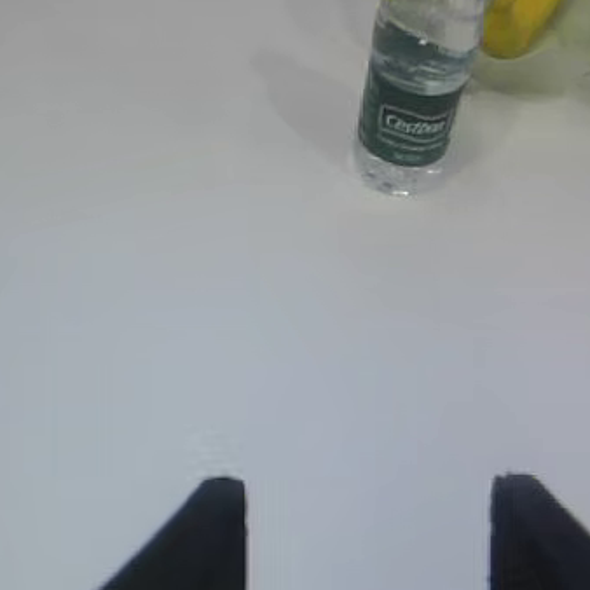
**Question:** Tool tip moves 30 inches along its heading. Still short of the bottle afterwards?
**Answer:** No.

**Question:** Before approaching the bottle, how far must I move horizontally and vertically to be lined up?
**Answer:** Right by 1 inch; up by 2 inches.

